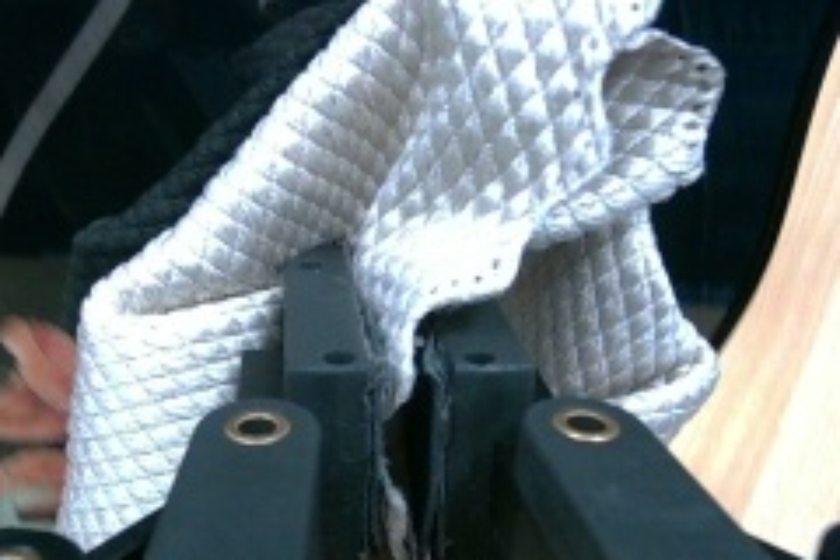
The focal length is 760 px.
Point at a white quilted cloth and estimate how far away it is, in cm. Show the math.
Position in the image: (474, 145)
Endpoints: (128, 263), (702, 154)
Size in pixels = sqrt((702 - 128)^2 + (263 - 154)^2) = 584 px
Physical size ≈ 7.4 cm
Depth = focal length * physical size / size in pixels = 760 * 7.4 / 584 = 9.6 cm
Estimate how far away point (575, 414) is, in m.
0.076
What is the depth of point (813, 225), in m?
0.244
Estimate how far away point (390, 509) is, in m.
0.088
